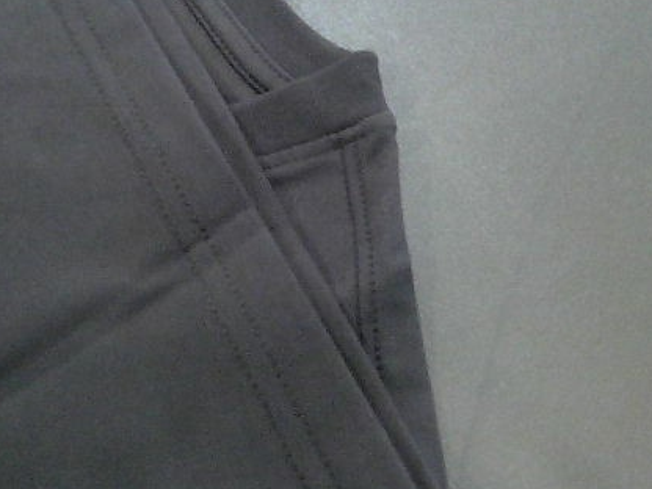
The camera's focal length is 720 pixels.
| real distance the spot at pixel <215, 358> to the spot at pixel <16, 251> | 5.9 centimetres |
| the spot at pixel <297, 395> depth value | 16.6 centimetres |
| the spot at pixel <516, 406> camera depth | 16.6 centimetres |
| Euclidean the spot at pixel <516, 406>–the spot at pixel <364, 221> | 5.5 centimetres |
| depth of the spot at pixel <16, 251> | 18.0 centimetres |
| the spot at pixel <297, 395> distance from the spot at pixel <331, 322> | 1.9 centimetres |
